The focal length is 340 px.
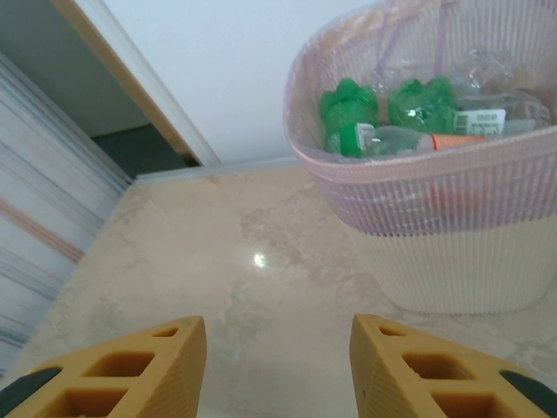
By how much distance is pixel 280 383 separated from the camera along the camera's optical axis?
463mm

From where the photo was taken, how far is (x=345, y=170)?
24.0 cm

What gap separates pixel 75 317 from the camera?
28.53 inches

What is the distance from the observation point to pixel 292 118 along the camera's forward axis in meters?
0.307

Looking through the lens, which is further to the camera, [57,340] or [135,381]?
[57,340]

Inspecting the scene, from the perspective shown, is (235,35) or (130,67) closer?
(235,35)

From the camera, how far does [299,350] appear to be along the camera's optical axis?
48.1cm

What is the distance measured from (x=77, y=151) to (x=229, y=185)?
1.512ft

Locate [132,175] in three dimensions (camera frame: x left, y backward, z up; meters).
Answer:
(0.445, -1.058, 0.097)

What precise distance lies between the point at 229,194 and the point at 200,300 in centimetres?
25.3

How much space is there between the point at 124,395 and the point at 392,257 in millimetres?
314

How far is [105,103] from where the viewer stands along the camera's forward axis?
3110 millimetres

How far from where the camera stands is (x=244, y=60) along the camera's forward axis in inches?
27.19

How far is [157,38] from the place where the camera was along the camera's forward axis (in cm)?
70.5

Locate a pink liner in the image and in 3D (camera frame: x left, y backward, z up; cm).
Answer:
(470, 193), at (-13.3, -23.3, 0.9)

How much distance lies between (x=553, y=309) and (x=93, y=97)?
11.557ft

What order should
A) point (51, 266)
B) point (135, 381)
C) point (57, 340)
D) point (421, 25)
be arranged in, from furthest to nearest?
point (51, 266), point (57, 340), point (421, 25), point (135, 381)

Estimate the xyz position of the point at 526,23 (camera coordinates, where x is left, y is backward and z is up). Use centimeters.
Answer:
(-24.6, -33.4, 18.0)
